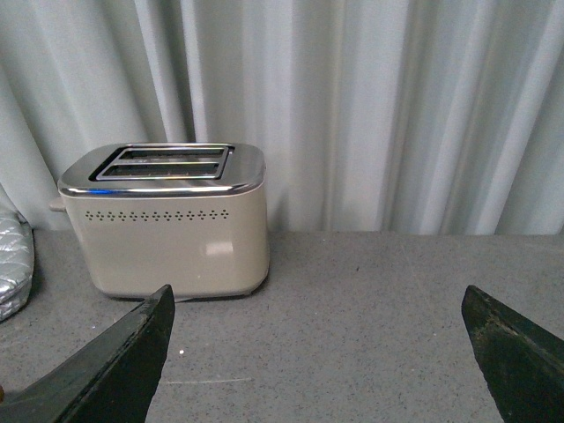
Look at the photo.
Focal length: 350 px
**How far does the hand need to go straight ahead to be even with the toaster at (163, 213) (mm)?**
277 millimetres.

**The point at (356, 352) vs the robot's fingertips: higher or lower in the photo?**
Lower.

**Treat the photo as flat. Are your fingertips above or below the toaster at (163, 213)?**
Below.

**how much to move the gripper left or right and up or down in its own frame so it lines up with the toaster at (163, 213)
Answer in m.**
0.15 metres to the left, 0.13 metres down.

